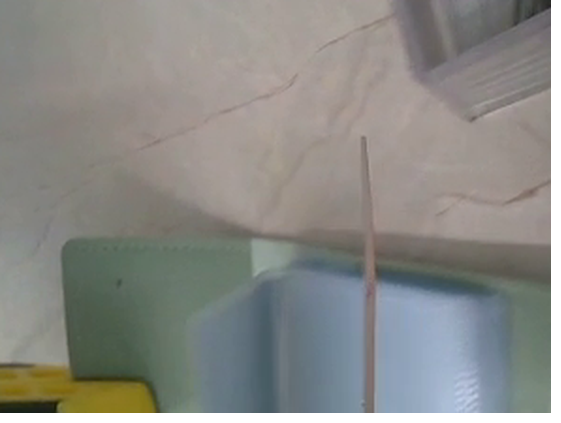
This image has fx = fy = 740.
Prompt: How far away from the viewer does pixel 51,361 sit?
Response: Approximately 30.7 centimetres.

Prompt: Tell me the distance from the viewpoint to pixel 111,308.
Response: Approximately 23.0 centimetres.

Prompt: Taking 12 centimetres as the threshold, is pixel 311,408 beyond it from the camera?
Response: Yes.

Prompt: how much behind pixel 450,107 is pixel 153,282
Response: Approximately 5.7 centimetres.

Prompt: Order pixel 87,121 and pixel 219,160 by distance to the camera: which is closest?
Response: Pixel 219,160.

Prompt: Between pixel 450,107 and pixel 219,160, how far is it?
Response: Approximately 8.0 centimetres.

